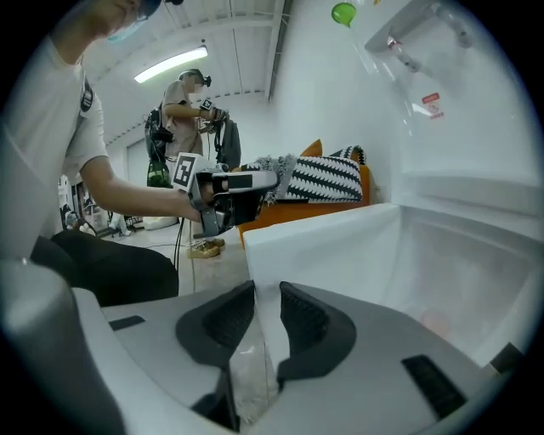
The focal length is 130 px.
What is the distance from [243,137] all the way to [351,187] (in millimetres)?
2705

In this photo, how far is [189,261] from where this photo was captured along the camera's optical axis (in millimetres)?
852

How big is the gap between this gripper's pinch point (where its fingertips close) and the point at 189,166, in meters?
0.206

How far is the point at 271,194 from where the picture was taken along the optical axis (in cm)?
46.3

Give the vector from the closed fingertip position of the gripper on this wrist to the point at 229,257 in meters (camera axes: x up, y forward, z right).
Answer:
(-0.226, 0.755, -0.292)

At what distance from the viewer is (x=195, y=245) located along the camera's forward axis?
0.890 metres

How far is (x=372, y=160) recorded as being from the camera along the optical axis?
49.9 centimetres

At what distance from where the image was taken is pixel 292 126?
4.942ft

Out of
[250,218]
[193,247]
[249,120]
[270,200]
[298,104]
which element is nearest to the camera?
[250,218]

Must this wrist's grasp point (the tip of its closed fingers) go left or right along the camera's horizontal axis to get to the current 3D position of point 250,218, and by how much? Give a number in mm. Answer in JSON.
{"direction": "left", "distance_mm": 33}

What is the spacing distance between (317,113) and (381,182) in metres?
0.844

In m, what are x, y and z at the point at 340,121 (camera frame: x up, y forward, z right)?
(0.621, 0.653, 0.443)

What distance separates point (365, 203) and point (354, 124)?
17.61 inches

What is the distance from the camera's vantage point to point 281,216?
523mm

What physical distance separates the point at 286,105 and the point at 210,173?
215.3cm

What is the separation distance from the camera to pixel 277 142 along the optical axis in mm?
2473

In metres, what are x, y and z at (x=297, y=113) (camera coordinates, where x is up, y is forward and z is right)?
(1.250, 1.263, 0.314)

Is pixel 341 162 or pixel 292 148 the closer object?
pixel 341 162

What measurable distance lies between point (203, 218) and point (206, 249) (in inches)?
31.62

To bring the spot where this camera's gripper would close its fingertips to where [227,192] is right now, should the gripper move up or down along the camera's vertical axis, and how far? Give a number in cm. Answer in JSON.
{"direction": "up", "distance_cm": 9.5}

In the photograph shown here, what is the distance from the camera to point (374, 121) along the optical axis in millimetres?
417

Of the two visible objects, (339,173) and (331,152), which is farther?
(331,152)

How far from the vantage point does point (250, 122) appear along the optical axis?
2.408 metres

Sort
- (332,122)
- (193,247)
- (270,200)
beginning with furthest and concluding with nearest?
1. (193,247)
2. (332,122)
3. (270,200)

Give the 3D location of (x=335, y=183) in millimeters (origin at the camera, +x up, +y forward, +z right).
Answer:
(139, 479, 258)

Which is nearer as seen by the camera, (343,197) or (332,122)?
(343,197)

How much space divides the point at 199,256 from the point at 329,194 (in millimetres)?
945
